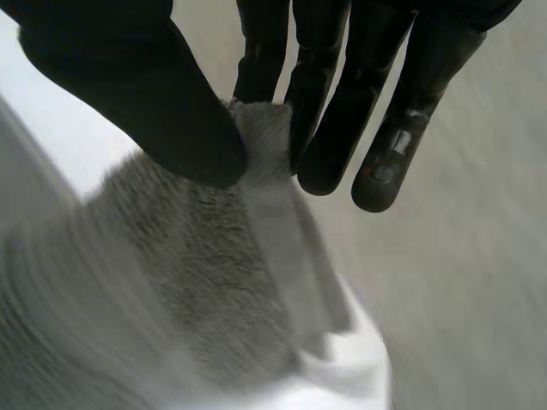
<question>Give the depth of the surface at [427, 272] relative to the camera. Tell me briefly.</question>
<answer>60.2 centimeters, roughly.</answer>
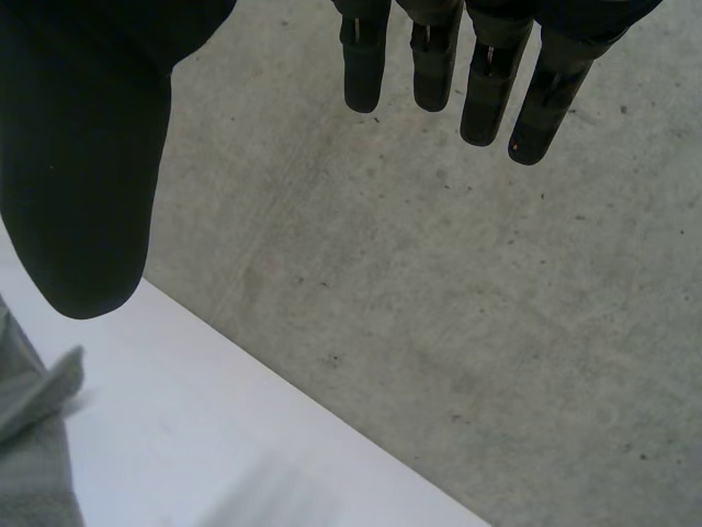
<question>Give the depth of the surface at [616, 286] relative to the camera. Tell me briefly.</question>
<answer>58.5 centimeters, roughly.</answer>
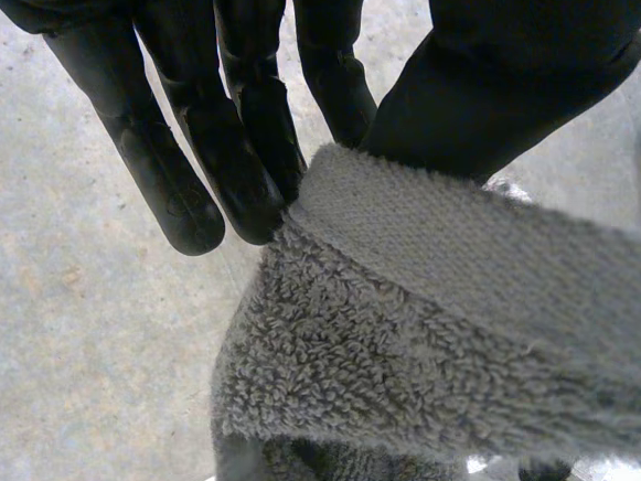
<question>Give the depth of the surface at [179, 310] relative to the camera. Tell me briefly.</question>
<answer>74.0 centimeters, roughly.</answer>
